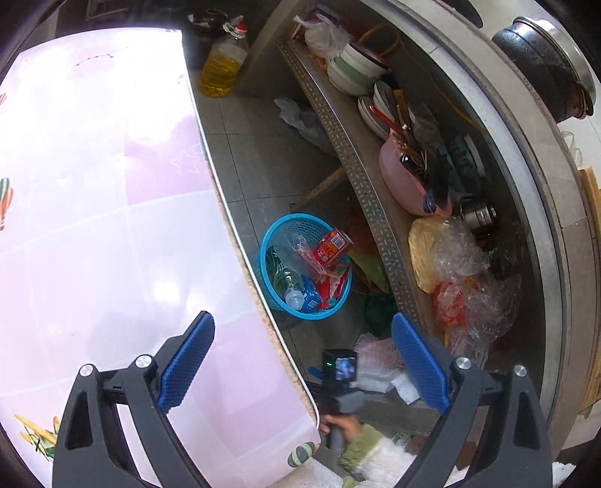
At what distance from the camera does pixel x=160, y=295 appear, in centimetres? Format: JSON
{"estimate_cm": 13.3}
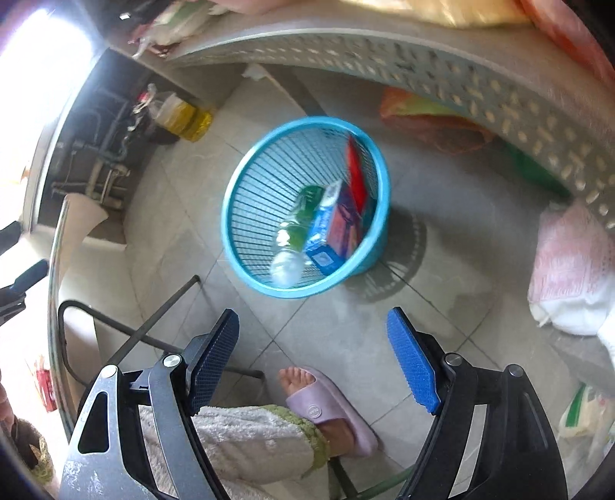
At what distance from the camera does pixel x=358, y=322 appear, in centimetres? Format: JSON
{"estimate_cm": 47.6}
